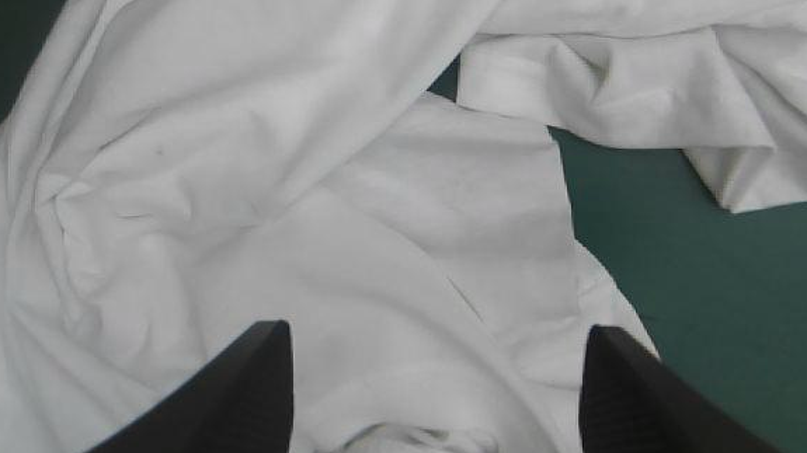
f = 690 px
[request] What planar nudge makes the fingers point straight at the T-shirt at [264, 139], in cm? No need to be exact.
[reply] left by 6 cm, up by 0 cm
[request] How deep is the T-shirt at [264, 139] relative to the fingertips, in the gripper's pointing direction, in cm? No need to be exact.
[reply] 14 cm
